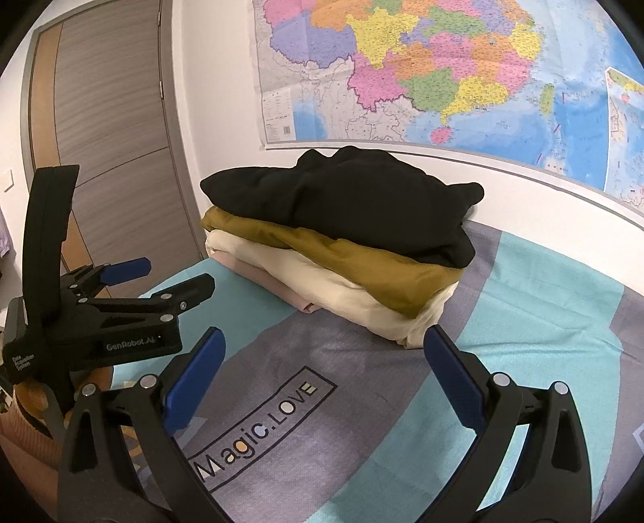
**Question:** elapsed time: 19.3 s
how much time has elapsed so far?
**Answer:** 19.3 s have elapsed.

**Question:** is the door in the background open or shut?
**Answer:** the door is shut.

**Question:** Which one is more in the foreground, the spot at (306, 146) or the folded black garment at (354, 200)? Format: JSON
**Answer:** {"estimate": "folded black garment at (354, 200)"}

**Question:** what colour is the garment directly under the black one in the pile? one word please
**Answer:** mustard

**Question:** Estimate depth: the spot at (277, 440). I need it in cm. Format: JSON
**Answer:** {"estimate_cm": 15.9}

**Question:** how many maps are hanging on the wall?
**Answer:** there is one map on the wall.

